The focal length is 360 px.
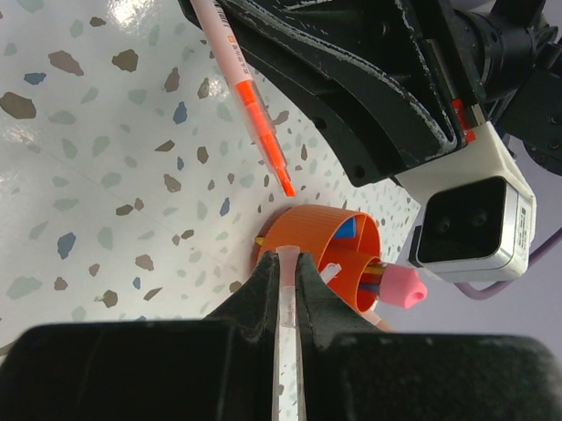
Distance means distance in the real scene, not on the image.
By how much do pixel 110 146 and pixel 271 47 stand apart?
0.564 ft

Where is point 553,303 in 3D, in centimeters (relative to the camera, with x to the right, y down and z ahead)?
(46.9, 16.1, 59.4)

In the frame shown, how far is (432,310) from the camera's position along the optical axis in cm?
68.8

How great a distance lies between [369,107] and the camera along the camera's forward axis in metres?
0.158

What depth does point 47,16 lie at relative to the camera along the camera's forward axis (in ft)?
0.738

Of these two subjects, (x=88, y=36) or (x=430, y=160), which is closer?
(x=430, y=160)

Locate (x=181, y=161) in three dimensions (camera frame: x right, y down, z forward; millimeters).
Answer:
(-87, -42, 317)

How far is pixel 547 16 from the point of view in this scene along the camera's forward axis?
59.4cm

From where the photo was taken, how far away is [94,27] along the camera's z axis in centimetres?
24.4

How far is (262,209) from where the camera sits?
406mm

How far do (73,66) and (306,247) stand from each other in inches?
9.38

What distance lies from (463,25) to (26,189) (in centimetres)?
27.9

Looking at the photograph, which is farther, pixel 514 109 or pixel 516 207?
pixel 514 109

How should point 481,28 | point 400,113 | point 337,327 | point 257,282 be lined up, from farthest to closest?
point 481,28 > point 400,113 > point 257,282 > point 337,327

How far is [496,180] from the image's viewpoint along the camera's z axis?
158mm

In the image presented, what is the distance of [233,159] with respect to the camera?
0.358 m

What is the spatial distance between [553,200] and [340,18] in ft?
2.390

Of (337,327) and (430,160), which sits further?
(430,160)

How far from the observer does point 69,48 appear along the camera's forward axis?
23.7 cm

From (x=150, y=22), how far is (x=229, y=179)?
0.489 ft

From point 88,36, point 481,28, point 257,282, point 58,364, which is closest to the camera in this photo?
point 58,364

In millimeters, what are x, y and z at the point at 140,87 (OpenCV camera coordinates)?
(-106, -93, 276)

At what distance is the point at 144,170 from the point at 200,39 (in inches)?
4.70
